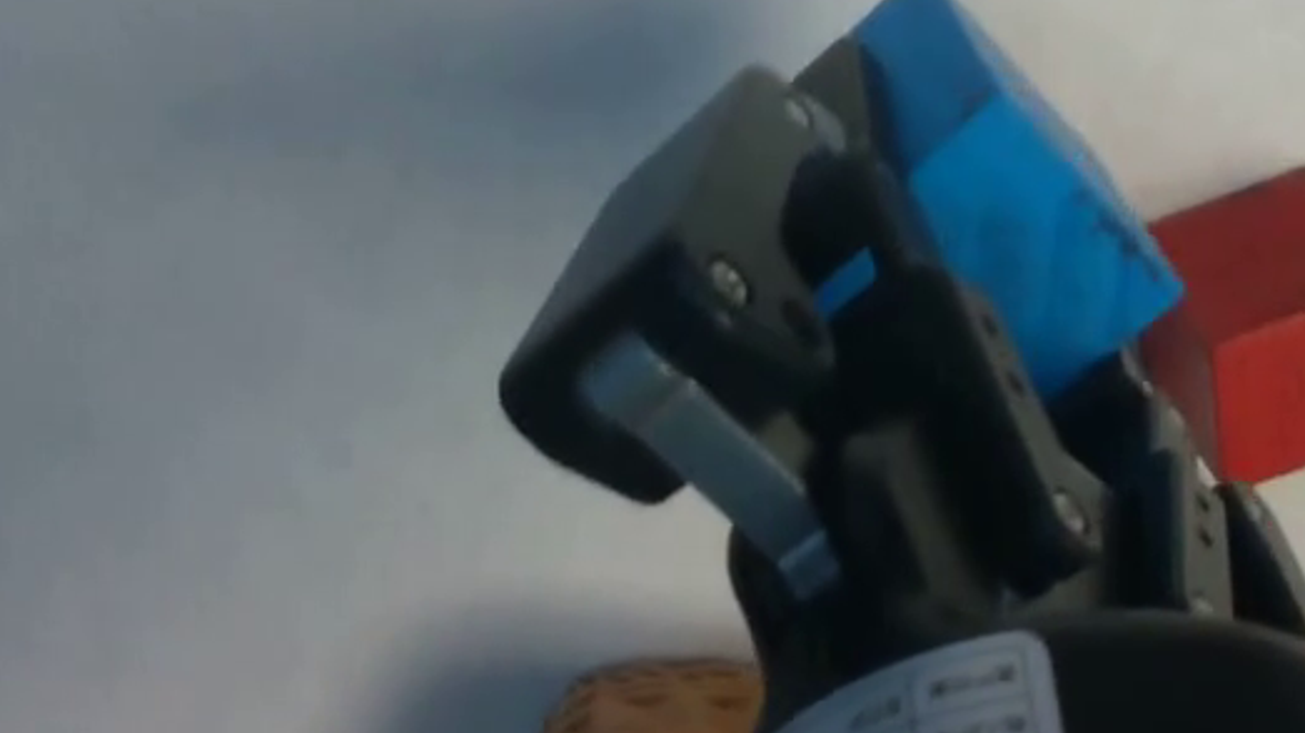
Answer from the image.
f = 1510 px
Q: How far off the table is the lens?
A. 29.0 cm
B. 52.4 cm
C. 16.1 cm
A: A
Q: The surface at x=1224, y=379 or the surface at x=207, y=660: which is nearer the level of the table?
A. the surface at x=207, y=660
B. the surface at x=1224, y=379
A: A
